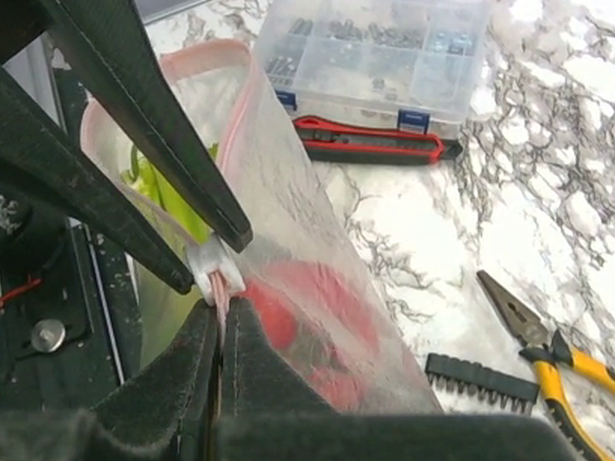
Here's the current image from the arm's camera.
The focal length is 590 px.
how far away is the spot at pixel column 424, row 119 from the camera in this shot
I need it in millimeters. ~509 millimeters
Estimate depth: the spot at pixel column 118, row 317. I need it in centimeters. ~49.2 centimeters
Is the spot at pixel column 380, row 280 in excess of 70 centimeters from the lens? no
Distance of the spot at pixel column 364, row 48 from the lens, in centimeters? ~54.7 centimeters
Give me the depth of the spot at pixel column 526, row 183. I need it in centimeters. ~51.4 centimeters
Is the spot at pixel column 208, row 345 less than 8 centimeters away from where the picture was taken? no
